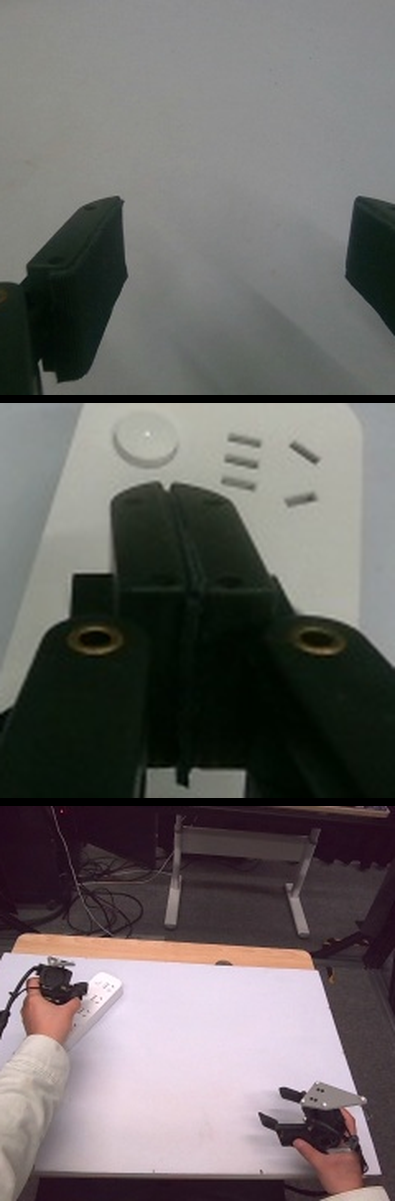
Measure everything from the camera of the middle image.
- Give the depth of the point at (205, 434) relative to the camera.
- 15.1 cm
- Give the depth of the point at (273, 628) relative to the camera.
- 8.1 cm
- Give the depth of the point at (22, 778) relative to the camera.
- 5.6 cm
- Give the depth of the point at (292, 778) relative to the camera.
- 7.3 cm
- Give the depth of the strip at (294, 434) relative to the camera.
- 15.6 cm
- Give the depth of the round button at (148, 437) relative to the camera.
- 14.6 cm
